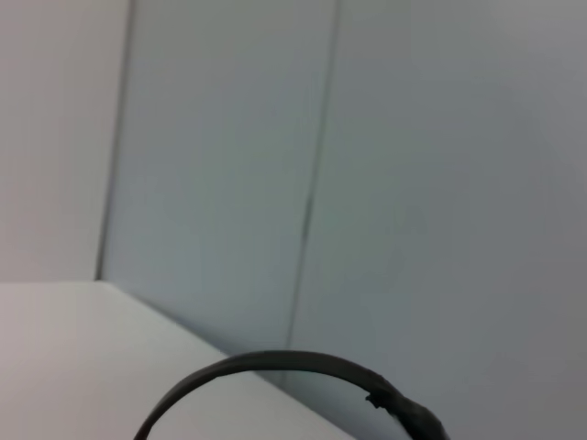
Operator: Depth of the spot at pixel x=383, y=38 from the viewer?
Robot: 51.2 cm
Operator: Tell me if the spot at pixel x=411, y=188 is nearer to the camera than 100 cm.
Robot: Yes
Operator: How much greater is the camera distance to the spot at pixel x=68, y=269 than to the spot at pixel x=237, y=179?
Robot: 14.7 cm
